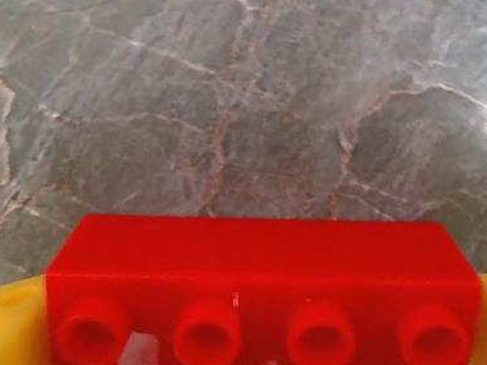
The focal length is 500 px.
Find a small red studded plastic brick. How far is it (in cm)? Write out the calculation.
Pixel: (276, 317)
Edge pixels: (47, 315), (477, 315)
Span in pixels = 477 - 47 = 430 px
Actual span: about 6.3 cm
Distance from the camera = focal length * actual span / span in pixels = 500 * 6.3 / 430 = 7.3 cm
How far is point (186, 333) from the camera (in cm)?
6.9
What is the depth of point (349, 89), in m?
0.084
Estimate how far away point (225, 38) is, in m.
0.081
